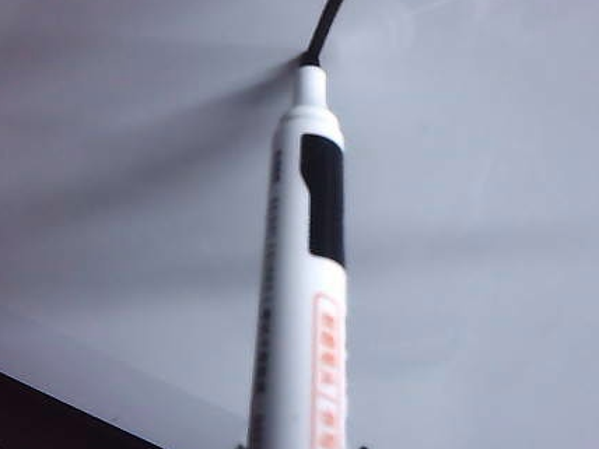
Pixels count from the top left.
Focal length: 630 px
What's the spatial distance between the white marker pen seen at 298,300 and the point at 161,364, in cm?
21.2
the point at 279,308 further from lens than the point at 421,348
No.
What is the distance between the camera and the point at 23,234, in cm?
26.1
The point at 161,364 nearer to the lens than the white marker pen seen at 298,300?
No.
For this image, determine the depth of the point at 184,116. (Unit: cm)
18.0
